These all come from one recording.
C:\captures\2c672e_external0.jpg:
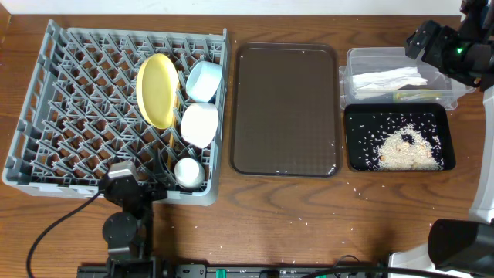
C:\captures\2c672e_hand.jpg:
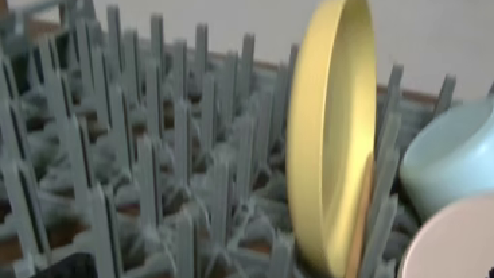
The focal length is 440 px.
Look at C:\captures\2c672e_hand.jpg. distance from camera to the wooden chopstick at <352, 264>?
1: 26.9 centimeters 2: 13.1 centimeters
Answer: 1
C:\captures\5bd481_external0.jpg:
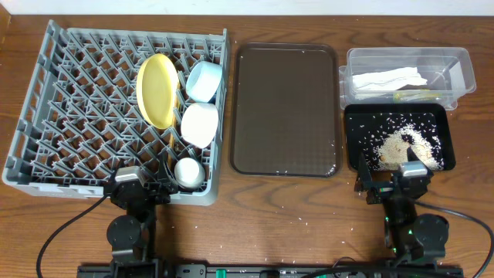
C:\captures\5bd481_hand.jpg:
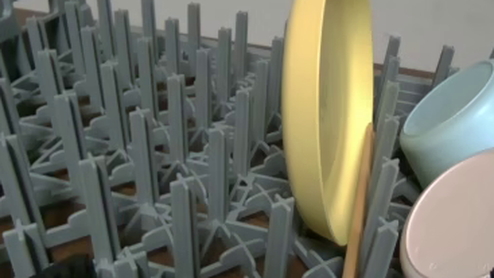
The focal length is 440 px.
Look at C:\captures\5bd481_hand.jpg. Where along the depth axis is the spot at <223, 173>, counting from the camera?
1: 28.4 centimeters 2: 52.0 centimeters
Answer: 1
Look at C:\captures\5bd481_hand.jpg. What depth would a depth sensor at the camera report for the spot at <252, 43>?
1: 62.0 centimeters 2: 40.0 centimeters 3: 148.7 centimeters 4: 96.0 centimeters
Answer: 1
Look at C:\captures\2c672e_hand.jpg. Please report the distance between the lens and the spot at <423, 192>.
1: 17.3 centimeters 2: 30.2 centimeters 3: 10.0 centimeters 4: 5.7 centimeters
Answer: 2
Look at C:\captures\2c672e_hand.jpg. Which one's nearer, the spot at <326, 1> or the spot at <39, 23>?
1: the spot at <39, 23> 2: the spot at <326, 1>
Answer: 2
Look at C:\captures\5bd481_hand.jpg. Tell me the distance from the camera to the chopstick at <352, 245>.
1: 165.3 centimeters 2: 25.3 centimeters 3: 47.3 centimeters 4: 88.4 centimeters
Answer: 2
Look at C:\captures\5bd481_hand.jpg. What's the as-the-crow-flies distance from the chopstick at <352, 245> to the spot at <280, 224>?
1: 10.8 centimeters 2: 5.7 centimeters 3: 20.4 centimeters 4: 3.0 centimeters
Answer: 2
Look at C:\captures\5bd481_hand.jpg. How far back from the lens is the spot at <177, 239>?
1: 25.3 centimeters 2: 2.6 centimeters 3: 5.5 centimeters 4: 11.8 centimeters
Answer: 1
